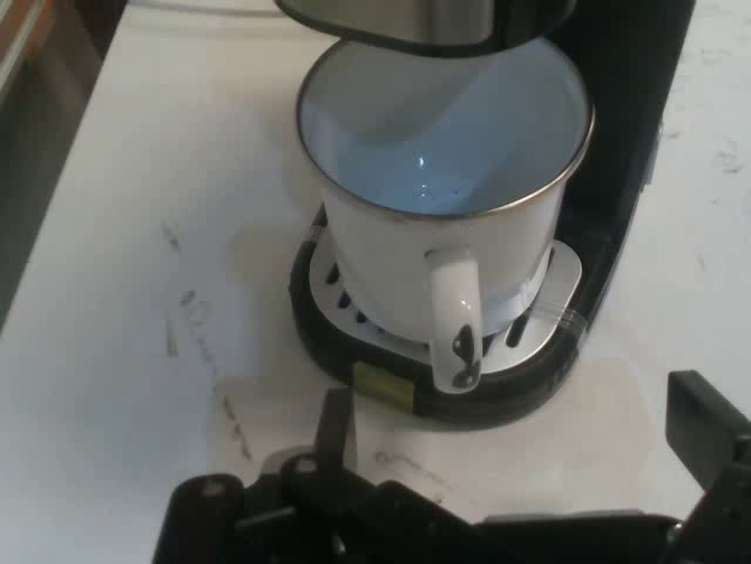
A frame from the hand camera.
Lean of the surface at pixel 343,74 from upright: 44°
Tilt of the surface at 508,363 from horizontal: 15°
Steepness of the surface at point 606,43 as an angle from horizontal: 88°
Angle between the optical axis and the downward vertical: 35°
